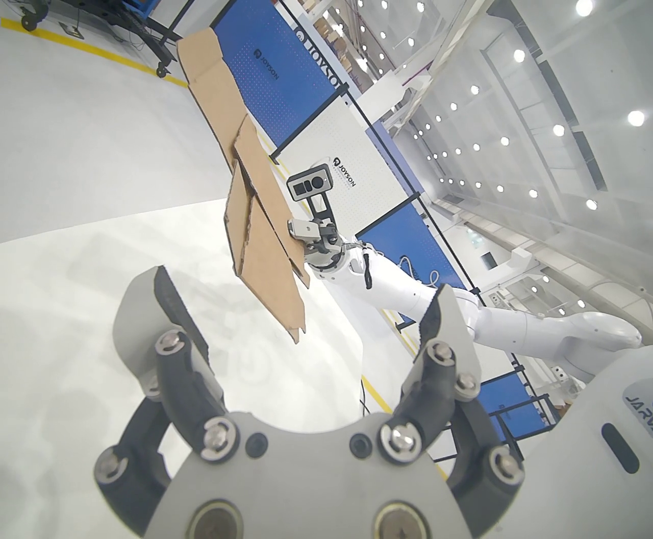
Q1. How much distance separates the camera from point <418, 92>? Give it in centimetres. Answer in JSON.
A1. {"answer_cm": 489.8}

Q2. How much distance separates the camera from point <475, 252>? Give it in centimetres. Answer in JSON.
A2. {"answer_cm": 560.3}

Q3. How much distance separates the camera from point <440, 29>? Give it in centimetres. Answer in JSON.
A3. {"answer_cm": 368.2}

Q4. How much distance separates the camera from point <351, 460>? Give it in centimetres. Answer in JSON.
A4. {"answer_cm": 5.6}

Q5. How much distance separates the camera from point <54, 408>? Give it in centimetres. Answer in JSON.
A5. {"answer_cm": 18.4}

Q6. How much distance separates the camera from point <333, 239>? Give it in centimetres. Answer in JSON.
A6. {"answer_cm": 32.1}

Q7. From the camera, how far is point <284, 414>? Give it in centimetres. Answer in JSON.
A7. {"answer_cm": 39.4}

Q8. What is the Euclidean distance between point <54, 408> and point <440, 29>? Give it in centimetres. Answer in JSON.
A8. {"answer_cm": 588.7}

